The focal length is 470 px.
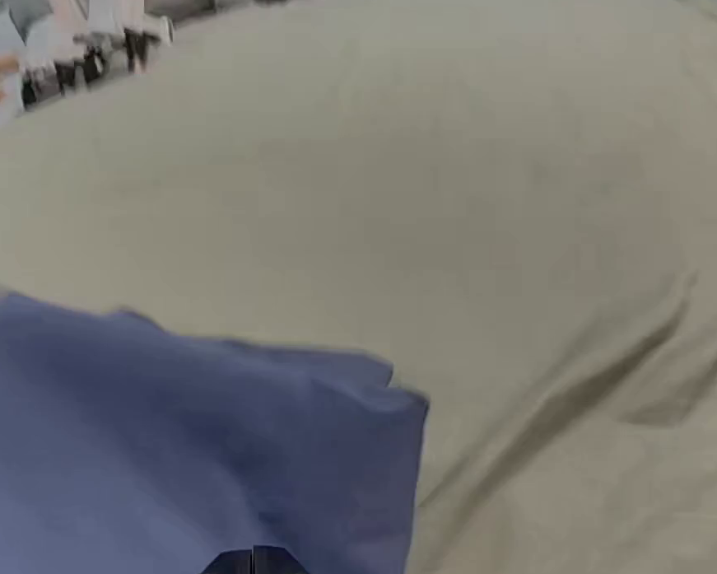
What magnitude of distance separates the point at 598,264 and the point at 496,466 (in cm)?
11.9

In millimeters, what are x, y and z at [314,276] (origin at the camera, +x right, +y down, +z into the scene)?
(-22, -5, 232)

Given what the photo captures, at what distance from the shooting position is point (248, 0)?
1.03 metres

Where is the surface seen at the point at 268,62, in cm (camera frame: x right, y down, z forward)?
(-9.9, -28.1, 53.6)

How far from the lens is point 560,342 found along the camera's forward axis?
18.4 cm

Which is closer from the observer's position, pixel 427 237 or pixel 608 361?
pixel 608 361

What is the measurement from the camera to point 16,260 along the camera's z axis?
1.001 feet

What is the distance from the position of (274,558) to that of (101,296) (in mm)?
219

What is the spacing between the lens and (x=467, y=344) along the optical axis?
18.9 cm

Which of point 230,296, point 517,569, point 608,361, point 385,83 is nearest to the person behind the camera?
point 517,569

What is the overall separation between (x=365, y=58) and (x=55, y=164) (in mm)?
365

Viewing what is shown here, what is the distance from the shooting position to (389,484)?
0.461ft

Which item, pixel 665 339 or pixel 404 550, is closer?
pixel 404 550

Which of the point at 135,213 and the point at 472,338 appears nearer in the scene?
the point at 472,338

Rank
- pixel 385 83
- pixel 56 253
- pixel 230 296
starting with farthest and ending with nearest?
pixel 385 83 > pixel 56 253 > pixel 230 296

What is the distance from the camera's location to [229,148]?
0.36 meters

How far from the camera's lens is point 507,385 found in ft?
0.57

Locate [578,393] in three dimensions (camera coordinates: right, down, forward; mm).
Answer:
(85, 37, 165)

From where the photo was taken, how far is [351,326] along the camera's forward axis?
20.4cm

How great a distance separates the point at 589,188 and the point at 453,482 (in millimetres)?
196

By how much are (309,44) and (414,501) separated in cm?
57.1

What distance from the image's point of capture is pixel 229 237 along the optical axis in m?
0.27
